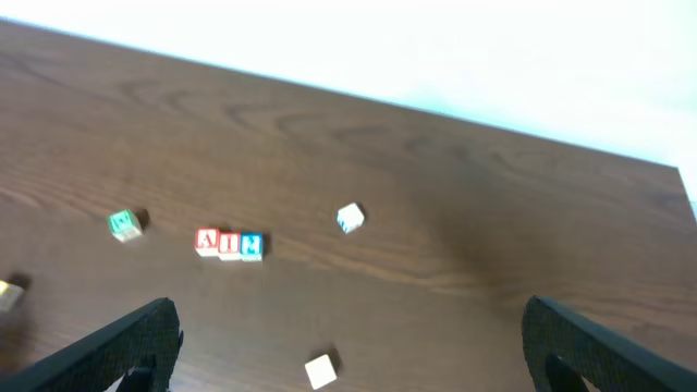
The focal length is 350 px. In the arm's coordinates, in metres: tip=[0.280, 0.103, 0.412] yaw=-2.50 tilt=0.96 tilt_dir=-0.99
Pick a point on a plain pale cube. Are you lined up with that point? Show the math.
Plain pale cube: at (320, 368)
Spot straight below the gripper: (315, 384)
Gap right in the picture ≈ 0.006 m
Gap up in the picture ≈ 0.016 m
Picture right, in the arm's axes = (cos(yaw), sin(yaw)) = (cos(-2.50), sin(-2.50)) = (-0.801, -0.598)
Picture up, in the arm's axes = (-sin(yaw), cos(yaw)) = (0.598, -0.801)
Move = gap right * picture right + gap up * picture up = 0.006 * (-0.801, -0.598) + 0.016 * (0.598, -0.801) = (0.005, -0.016) m
New position = tip + move = (0.280, 0.103) + (0.005, -0.016) = (0.285, 0.087) m
Distance to move = sqrt(0.005^2 + (-0.016)^2) = 0.017 m
Lined up (within 0.02 m)? 0.017 < 0.02, so yes
